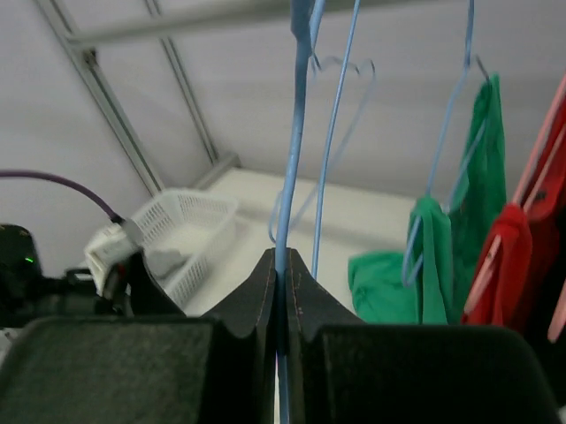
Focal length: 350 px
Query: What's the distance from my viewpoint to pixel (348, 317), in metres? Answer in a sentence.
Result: From the lens, pixel (348, 317) is about 0.074 metres away.
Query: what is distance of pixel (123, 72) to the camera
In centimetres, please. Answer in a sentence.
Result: Pixel (123, 72) sits 87.8 centimetres from the camera.
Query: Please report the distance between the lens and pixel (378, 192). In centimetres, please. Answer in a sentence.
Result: From the viewpoint of this photo, pixel (378, 192) is 88.0 centimetres away.
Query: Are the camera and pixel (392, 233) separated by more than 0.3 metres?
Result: yep
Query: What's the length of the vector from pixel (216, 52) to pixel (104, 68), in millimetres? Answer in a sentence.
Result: A straight line from pixel (216, 52) to pixel (104, 68) would be 278 millimetres long.
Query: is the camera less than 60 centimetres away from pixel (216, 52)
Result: nope
